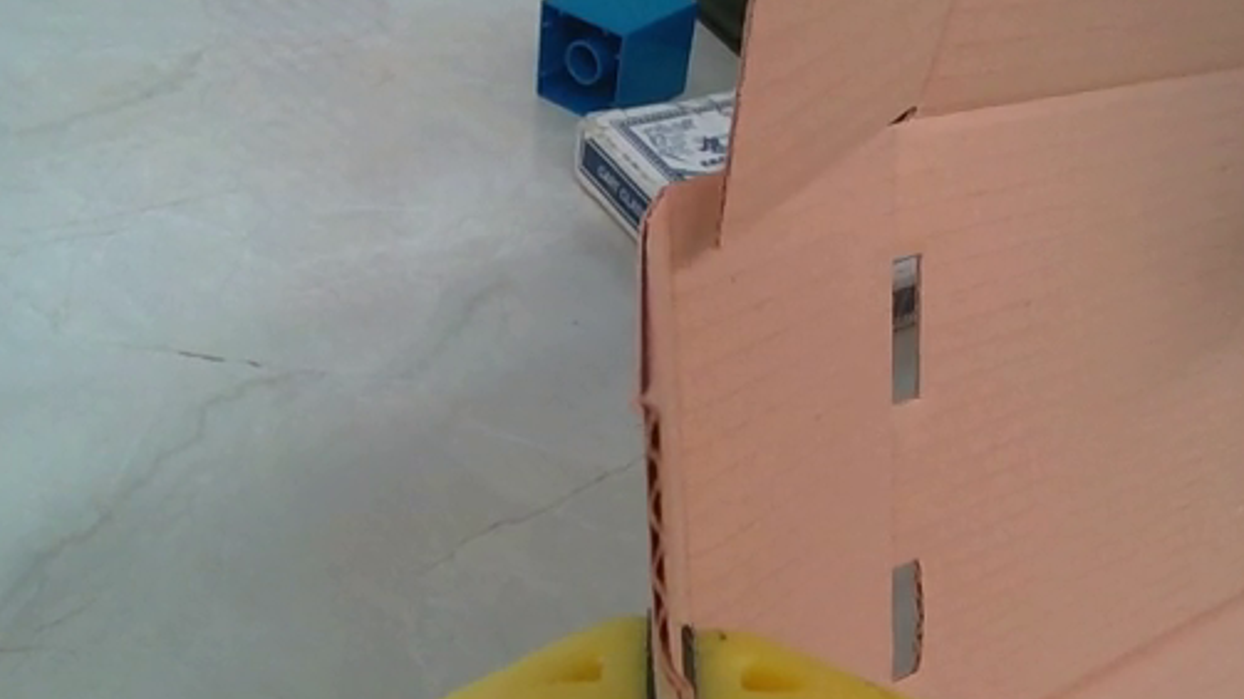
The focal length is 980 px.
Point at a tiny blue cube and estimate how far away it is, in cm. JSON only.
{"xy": [618, 30], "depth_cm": 27.7}
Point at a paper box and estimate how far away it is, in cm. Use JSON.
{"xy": [1113, 53], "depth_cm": 12.6}
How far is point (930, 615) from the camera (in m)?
0.14
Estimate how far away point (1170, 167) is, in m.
0.14
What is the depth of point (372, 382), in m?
0.20
